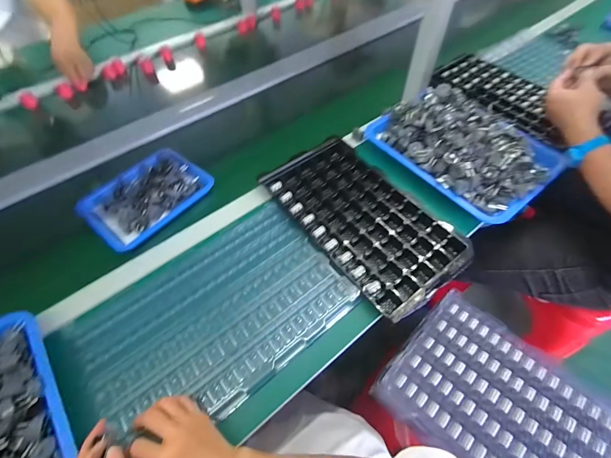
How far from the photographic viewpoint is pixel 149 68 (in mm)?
907

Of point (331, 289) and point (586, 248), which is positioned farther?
point (586, 248)

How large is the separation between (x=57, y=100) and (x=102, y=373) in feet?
3.342

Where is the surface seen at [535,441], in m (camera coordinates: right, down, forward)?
(0.344, 0.319, 0.455)

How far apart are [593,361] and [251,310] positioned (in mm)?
1845

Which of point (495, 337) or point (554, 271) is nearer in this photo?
point (495, 337)

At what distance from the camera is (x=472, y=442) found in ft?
1.504

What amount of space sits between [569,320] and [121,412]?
972 millimetres

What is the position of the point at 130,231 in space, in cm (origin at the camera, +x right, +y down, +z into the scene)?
(-32.8, 0.6, 57.1)

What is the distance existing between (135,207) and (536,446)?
0.790 m

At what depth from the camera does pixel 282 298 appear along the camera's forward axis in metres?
0.469

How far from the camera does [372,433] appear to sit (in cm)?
54.4

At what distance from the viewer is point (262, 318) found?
45.2 centimetres

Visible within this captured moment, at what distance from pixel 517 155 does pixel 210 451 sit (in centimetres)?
66.0

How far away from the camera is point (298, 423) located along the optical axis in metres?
0.541

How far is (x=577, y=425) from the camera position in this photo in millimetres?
466

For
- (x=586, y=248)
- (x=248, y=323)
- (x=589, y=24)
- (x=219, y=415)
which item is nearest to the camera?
(x=219, y=415)

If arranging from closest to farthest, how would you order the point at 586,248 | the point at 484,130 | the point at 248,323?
the point at 248,323
the point at 484,130
the point at 586,248

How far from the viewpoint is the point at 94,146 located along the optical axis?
77.0 cm

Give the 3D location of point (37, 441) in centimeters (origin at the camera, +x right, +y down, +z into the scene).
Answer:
(-32.5, 25.8, 36.7)

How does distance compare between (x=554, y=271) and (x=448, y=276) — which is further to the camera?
(x=554, y=271)

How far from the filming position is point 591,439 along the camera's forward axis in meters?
0.454

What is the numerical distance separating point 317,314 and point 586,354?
1.783 meters
